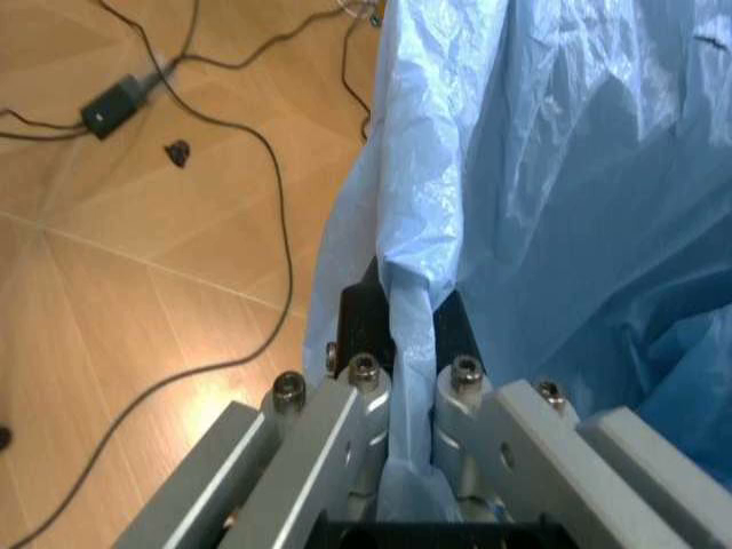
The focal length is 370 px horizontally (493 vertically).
depth of the spot at pixel [413, 150]
Options: 0.029 m | 0.046 m | 0.072 m | 0.113 m
=> 0.113 m
What depth would a depth sensor at the camera report for the spot at pixel [585, 232]?
Options: 0.404 m | 0.194 m
=> 0.194 m
Tell me if the spot at pixel [459, 348] is farther away than the spot at pixel [132, 380].
Options: Yes | No
=> No
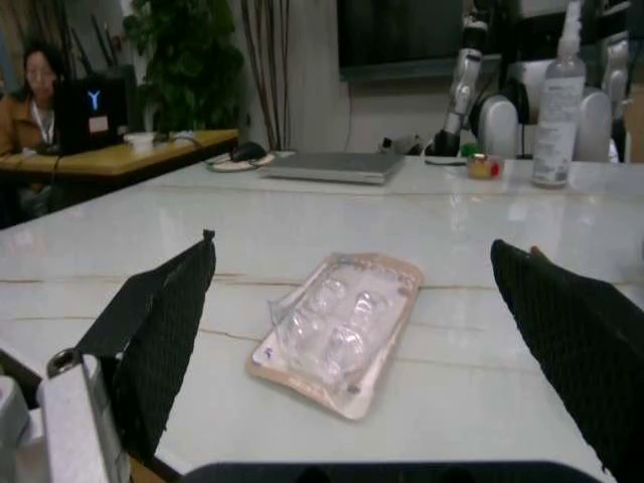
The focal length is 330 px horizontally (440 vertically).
depth of the spot at pixel [415, 235]
Options: 0.945 m | 0.465 m
=> 0.465 m
What depth would a depth sensor at the camera report for the spot at pixel [145, 71]?
Options: 1.930 m | 0.978 m | 2.711 m | 1.374 m
=> 2.711 m
Tell me if the spot at pixel [542, 352] is farther away than the spot at pixel [36, 351].
Options: No | Yes
=> No
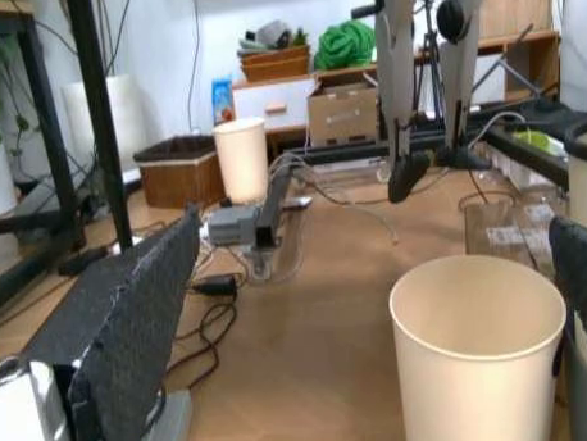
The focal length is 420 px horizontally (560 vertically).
depth of the spot at pixel [317, 59]
Options: 3.959 m | 2.377 m
=> 2.377 m
What depth would a depth sensor at the camera report for the spot at pixel [495, 35]?
Options: 2.213 m | 3.127 m
=> 2.213 m
Tell me if the spot at pixel [219, 392] is farther away than the spot at pixel [377, 224].
Options: Yes | No
=> No
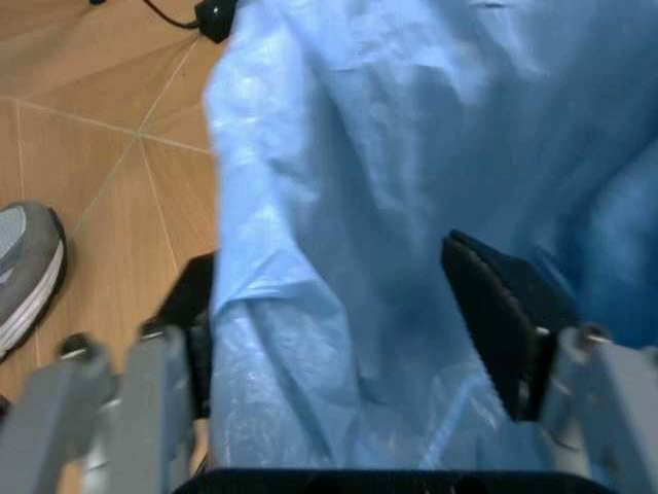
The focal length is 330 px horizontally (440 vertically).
depth of the spot at pixel [105, 95]
Options: 0.194 m | 0.461 m | 0.299 m | 0.126 m
=> 0.461 m
What depth would a depth sensor at the camera report for the spot at pixel [50, 141]?
Options: 0.151 m | 0.427 m | 0.254 m
=> 0.427 m
